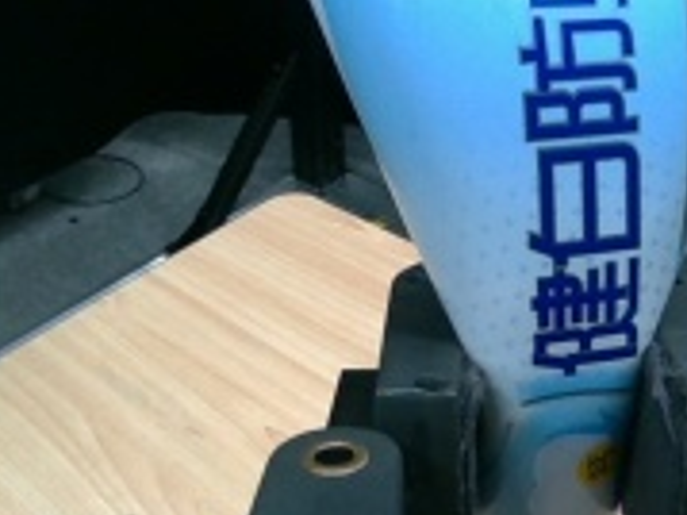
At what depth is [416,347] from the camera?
0.272 ft

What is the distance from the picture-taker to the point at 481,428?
84 millimetres

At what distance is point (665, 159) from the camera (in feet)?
0.230

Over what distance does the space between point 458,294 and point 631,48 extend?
0.027 metres

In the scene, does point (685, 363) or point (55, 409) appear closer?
point (685, 363)

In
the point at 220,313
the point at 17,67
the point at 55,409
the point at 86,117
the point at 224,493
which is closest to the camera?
the point at 224,493

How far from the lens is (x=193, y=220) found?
1.690 meters

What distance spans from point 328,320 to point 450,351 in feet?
1.462

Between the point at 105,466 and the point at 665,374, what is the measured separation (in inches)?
16.17

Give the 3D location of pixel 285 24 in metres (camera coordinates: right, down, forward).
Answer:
(-0.107, -0.455, 1.674)

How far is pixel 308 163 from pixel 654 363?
1654mm

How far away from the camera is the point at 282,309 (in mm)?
537

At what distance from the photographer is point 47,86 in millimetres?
1539

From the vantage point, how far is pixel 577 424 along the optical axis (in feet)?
0.268

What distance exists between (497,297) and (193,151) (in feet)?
6.100

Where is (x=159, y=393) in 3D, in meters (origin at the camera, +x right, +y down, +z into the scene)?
(-0.101, 0.076, 0.484)

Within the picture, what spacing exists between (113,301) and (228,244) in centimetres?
8.7

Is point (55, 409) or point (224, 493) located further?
point (55, 409)

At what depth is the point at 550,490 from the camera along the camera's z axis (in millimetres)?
84

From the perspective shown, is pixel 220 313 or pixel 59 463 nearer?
pixel 59 463

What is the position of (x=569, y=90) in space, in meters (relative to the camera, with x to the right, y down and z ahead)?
(0.019, -0.014, 0.068)

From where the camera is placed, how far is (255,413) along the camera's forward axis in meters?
0.467

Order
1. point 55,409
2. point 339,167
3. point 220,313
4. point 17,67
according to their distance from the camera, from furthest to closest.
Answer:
point 339,167 > point 17,67 > point 220,313 > point 55,409
